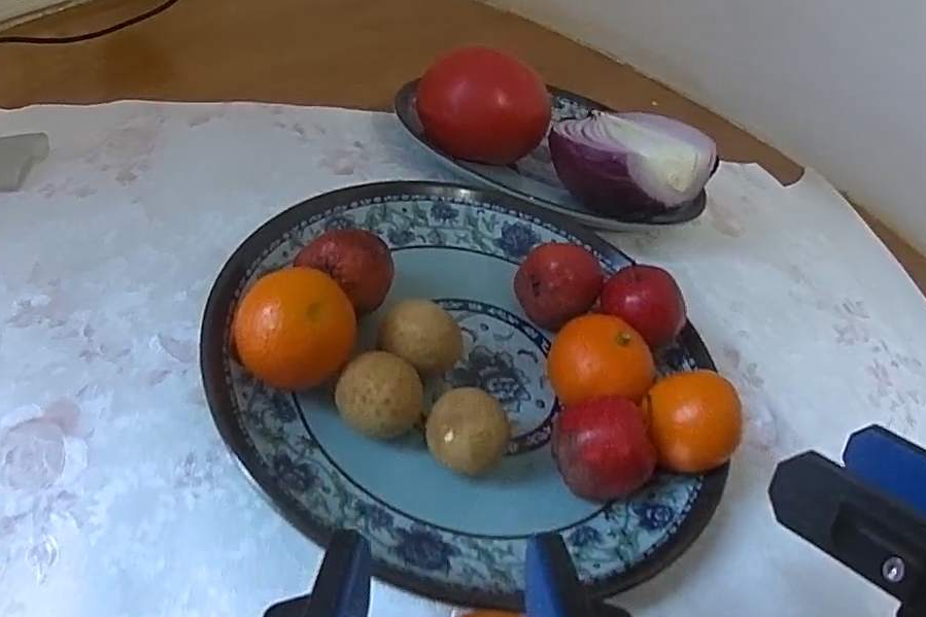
Moving the orange @ (294, 320) and the cut red onion only sideways so that one eclipses the other as seen from the camera, which gets eclipsed, the orange @ (294, 320) or the cut red onion? Format: JSON
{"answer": "the cut red onion"}
From the middle of the image, which direction, right or left, should a sideways sweep go so that it meets the cut red onion on its way to the border? Format: JSON
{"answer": "right"}
Is the cut red onion most distant from the right or left edge of the photo? Format: JSON
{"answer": "left"}
Cutting away the image from the top down, is the cut red onion gone before the orange @ (294, 320)? Format: JSON
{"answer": "yes"}
With the gripper at the image centre, which of its sides is less likely to bump the orange @ (294, 320), left or right? Format: JSON
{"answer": "right"}
If the image is given a quarter turn clockwise, would the tomato @ (482, 106) end up below or above the orange @ (294, 320)? Format: JSON
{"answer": "below"}
